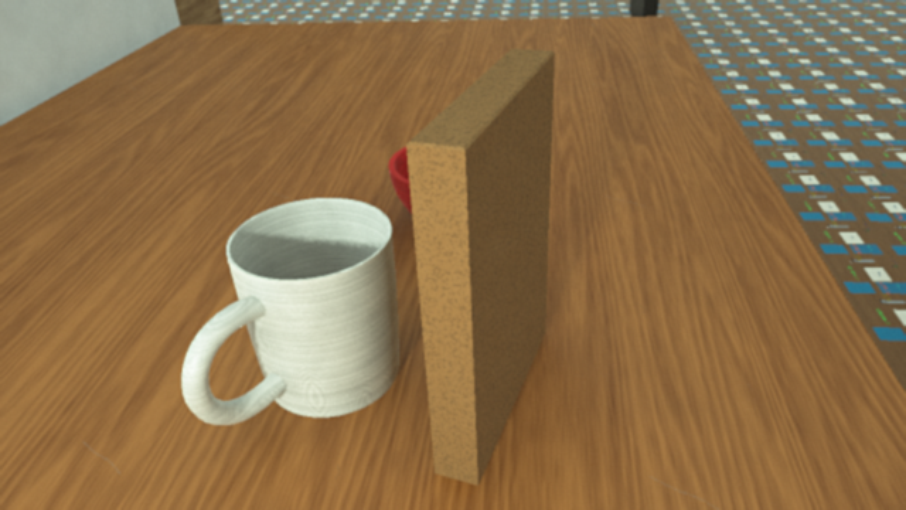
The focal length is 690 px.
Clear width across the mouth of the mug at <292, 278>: 6.9 cm
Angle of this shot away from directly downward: 58 degrees
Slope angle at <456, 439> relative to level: 90 degrees
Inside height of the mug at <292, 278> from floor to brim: 7.2 cm
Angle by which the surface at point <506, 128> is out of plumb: 0 degrees
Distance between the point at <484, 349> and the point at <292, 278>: 13.3 cm
